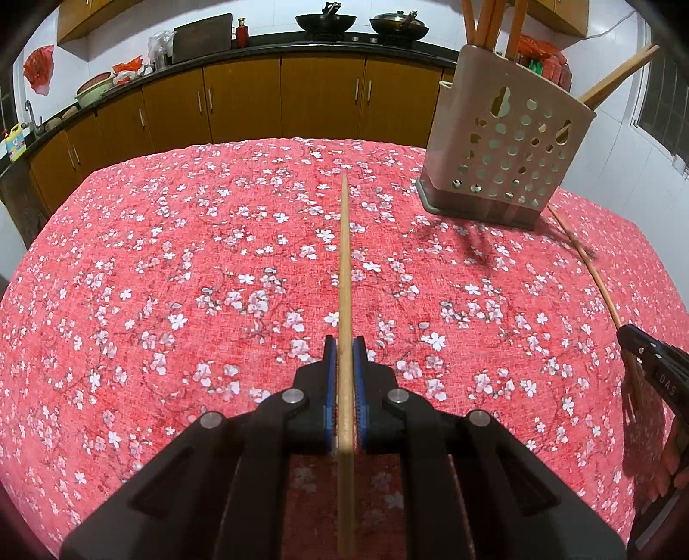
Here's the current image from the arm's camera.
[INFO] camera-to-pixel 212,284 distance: 0.15 m
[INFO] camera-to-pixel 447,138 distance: 0.17 m
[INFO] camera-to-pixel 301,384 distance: 0.08 m
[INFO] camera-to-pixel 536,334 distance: 0.14 m
